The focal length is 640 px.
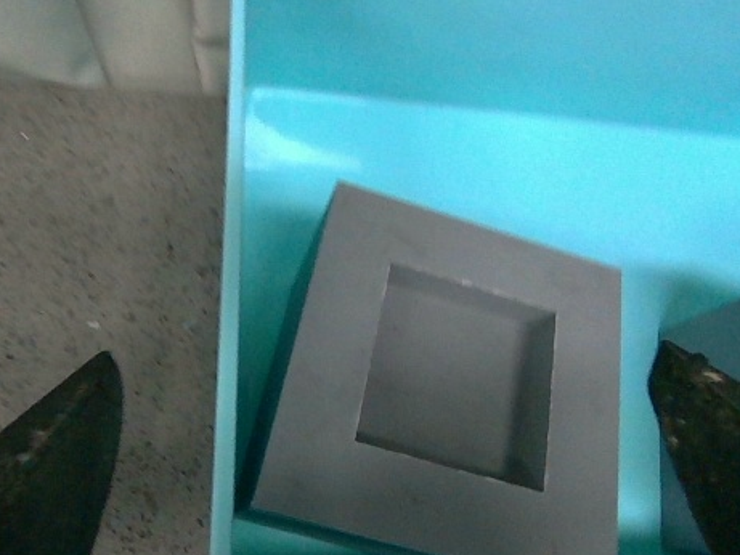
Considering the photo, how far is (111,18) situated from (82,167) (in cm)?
6.3

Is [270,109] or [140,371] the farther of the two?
[270,109]

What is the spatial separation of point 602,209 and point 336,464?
0.715 feet

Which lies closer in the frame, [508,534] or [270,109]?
[508,534]

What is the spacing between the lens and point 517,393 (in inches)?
7.06

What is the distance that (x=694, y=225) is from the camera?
0.328 meters

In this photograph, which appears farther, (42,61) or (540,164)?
(540,164)

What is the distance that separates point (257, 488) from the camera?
0.144 m

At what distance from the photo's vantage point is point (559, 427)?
172 mm

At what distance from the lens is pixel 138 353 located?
23.3 centimetres

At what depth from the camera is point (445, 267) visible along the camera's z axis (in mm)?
182

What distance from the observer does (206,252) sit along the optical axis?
0.255 metres

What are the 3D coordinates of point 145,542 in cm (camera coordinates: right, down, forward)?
(-7.5, 8.8, 21.0)

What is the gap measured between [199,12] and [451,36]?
0.104 meters

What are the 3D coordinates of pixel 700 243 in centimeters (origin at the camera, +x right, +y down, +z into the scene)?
(16.1, -1.7, 32.5)

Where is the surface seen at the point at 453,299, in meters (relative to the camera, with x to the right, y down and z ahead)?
(0.023, 0.006, 0.184)

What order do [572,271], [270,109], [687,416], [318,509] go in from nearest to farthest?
[687,416], [318,509], [572,271], [270,109]

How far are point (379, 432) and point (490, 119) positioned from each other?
0.202 meters

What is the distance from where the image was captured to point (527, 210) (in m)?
0.303

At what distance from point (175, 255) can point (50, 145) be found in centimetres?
7.2

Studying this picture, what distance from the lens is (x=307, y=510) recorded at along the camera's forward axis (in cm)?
14.5

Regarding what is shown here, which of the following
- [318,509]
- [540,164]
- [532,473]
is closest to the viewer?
[318,509]

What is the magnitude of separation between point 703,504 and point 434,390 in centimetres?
8.3
